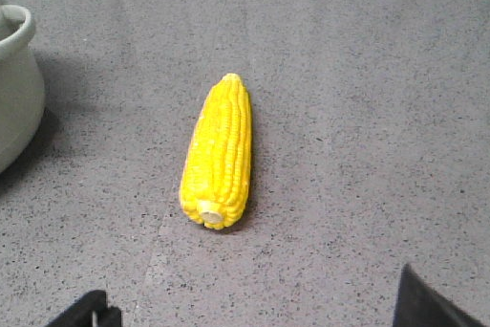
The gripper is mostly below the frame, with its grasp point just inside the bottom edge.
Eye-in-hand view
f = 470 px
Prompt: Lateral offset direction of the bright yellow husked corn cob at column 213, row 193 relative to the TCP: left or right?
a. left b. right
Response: a. left

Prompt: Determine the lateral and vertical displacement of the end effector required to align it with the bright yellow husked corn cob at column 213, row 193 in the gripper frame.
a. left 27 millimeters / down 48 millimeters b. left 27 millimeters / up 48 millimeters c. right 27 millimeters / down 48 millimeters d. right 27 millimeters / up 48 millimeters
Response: a. left 27 millimeters / down 48 millimeters

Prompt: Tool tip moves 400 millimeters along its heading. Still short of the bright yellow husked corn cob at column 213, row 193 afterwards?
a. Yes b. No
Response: b. No

